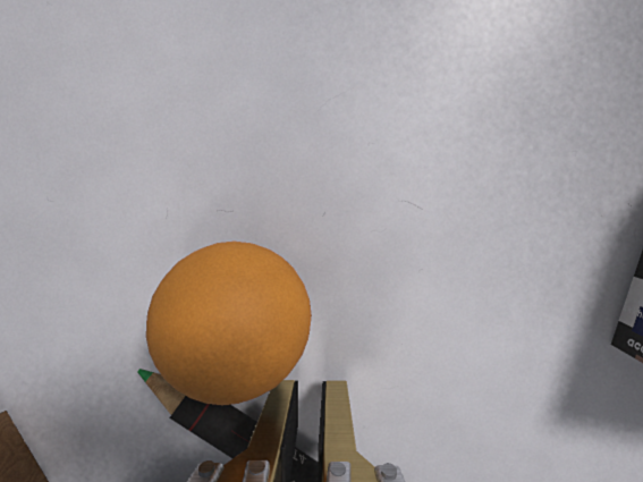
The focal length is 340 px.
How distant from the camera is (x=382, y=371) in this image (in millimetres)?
157

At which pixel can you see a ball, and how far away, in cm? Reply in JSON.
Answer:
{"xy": [228, 322], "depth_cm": 9.8}

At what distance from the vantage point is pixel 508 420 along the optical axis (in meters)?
0.16

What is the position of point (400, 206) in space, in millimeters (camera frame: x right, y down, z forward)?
(35, -15, 144)

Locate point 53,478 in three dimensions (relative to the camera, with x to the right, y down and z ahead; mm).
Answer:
(-132, 117, 174)

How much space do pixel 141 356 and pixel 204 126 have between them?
4.31 inches

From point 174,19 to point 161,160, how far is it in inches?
2.22

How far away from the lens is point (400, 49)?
0.439 feet

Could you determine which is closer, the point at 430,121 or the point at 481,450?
the point at 430,121

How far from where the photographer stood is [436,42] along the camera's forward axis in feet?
0.44

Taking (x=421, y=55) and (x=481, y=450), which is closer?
(x=421, y=55)

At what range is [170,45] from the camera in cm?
13.8

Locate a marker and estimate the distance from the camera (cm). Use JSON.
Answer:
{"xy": [229, 432], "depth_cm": 14.8}

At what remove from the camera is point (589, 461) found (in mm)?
160

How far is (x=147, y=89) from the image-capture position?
0.463ft

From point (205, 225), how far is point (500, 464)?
0.592 feet

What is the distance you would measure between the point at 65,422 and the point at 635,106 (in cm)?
29.3

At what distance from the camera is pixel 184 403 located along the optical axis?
14.7 cm
